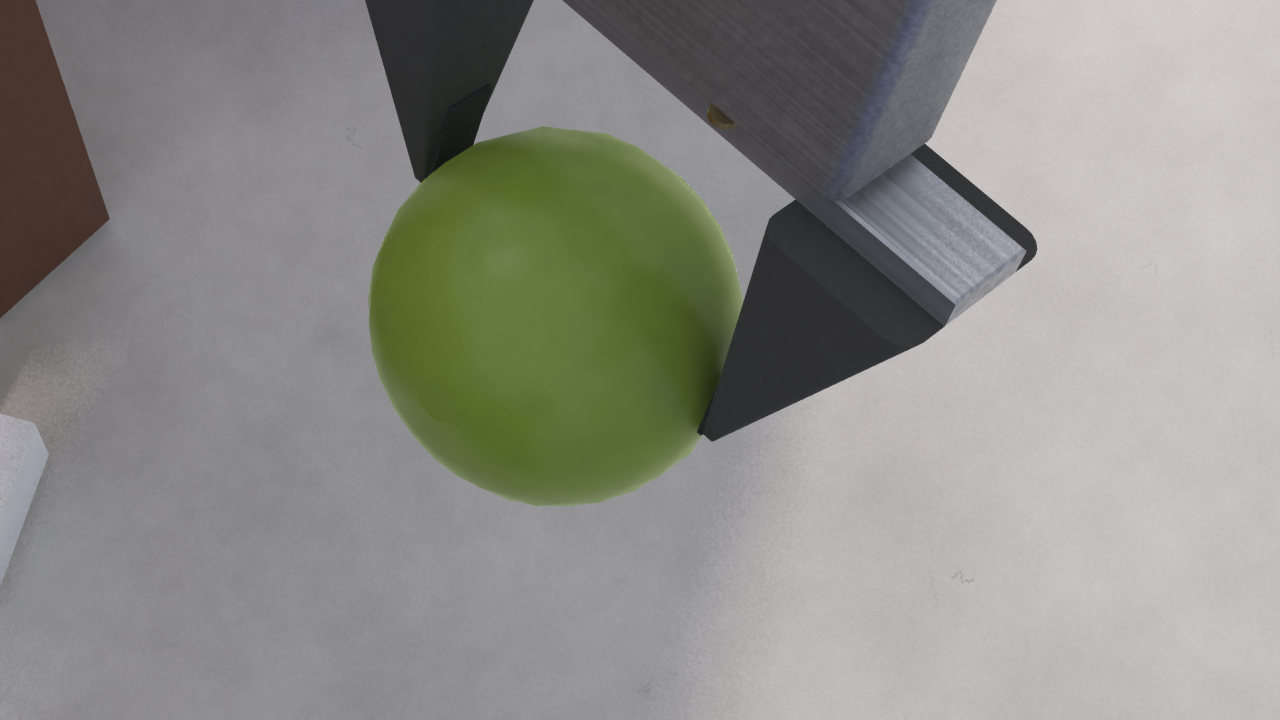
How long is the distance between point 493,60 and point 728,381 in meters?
0.069

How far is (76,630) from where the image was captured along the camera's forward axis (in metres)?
0.731

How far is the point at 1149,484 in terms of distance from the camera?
747mm

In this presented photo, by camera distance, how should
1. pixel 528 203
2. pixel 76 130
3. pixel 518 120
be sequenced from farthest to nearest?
pixel 518 120 > pixel 76 130 > pixel 528 203

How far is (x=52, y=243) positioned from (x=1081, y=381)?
0.236 meters

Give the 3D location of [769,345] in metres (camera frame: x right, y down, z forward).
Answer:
(0.020, -0.002, 0.505)

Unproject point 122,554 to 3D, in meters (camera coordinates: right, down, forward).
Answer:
(-0.115, 0.043, 0.737)

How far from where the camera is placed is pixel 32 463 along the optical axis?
0.731 metres

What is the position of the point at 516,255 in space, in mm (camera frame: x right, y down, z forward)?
(-19, -16, 521)

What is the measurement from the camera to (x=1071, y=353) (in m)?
0.758

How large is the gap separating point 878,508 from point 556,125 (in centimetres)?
12.0

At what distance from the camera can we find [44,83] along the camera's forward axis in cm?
69.0

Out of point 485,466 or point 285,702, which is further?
point 285,702

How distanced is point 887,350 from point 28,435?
0.295m

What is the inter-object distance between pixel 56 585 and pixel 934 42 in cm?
33.4

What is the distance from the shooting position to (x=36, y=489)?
742mm

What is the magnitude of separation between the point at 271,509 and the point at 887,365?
14.4 centimetres

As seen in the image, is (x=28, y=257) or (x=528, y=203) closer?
(x=528, y=203)

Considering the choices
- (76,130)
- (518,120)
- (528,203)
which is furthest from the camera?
(518,120)

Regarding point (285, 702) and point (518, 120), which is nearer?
point (285, 702)

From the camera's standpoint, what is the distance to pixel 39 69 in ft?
2.243

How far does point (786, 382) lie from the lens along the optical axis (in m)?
0.508

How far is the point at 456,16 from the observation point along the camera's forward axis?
52.2 centimetres
